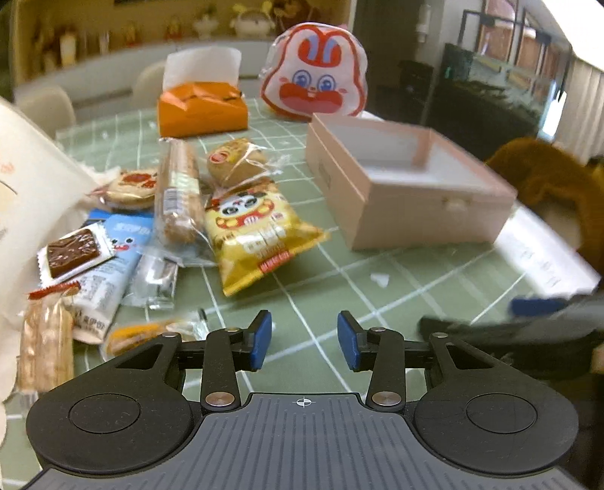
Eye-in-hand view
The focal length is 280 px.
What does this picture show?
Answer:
A black two-fingered gripper faces a green tiled table holding packaged snacks, an open pink box, an orange tissue pack and a red-and-white rabbit-face item.
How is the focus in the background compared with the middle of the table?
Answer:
The background is blurrier than the middle of the table.
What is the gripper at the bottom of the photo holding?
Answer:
It is holding nothing; its fingers are open and empty.
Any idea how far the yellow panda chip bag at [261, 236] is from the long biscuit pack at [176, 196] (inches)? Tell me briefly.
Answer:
approx 2.8 inches
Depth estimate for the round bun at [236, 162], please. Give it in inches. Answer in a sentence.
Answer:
It's roughly 10.1 inches from the lens.
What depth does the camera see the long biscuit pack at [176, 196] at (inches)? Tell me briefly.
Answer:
Looks like 7.7 inches.
